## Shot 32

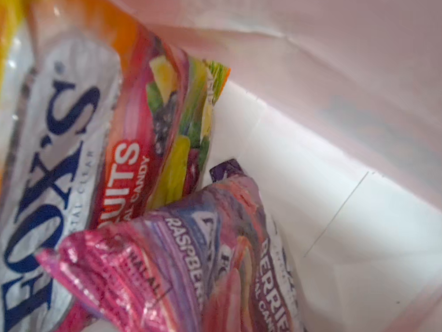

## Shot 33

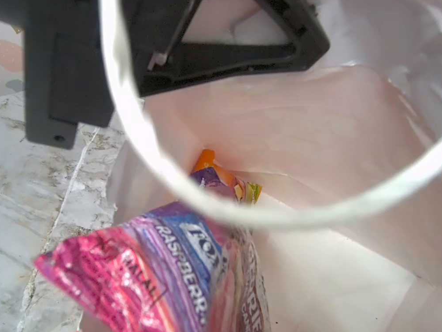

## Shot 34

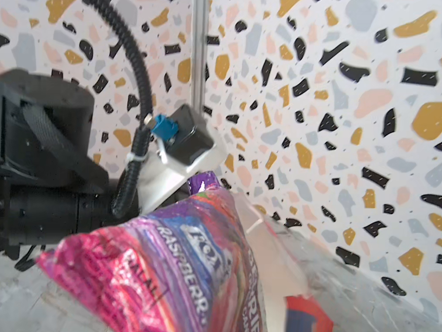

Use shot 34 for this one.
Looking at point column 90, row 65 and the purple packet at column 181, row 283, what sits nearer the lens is the purple packet at column 181, row 283.
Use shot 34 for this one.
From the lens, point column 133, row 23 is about 0.728 m away.
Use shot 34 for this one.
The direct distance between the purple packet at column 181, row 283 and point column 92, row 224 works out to 0.185 m.
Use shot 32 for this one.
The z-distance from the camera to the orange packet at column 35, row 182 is 0.080 m.
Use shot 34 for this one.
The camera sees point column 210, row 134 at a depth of 0.227 m.
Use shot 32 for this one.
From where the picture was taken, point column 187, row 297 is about 0.079 m away.
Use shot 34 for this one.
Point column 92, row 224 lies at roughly 0.234 m from the camera.
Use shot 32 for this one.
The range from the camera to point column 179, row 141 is 0.125 m.
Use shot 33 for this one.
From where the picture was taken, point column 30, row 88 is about 0.071 m away.
